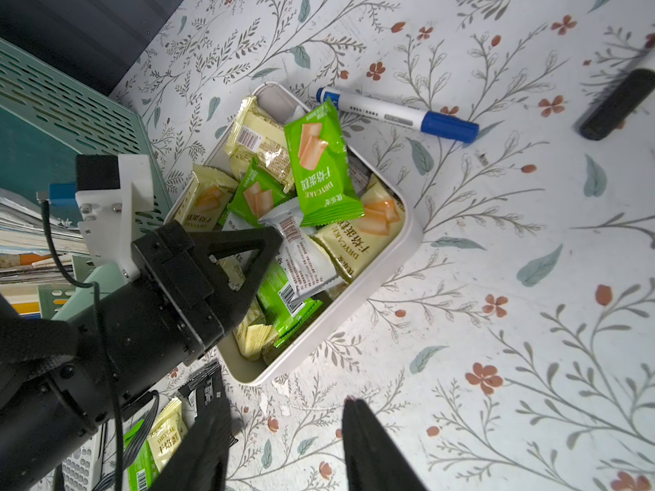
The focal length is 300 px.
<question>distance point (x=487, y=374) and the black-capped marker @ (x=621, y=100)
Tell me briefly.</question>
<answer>About 17.7 cm, straight-line.</answer>
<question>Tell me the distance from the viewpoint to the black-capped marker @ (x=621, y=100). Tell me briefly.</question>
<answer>Estimated at 20.2 cm.</answer>
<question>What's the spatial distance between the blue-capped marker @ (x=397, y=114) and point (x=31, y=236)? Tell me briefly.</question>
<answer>About 31.6 cm apart.</answer>
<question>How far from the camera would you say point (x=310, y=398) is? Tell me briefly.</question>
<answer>About 26.2 cm from the camera.</answer>
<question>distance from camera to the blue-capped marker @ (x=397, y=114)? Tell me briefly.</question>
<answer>Maybe 25.4 cm.</answer>
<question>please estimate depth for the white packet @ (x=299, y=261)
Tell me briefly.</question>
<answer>Looks like 22.9 cm.</answer>
